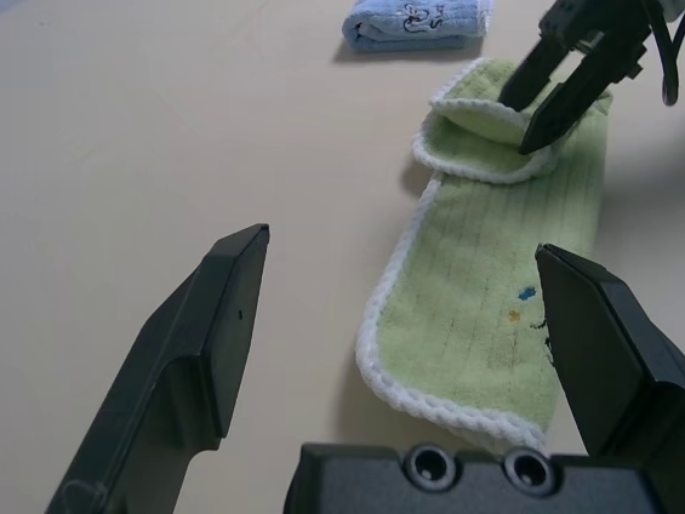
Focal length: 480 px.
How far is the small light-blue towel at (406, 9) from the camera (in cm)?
47.0
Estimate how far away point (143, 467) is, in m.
0.069
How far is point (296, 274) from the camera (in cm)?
31.7
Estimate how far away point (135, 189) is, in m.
0.394
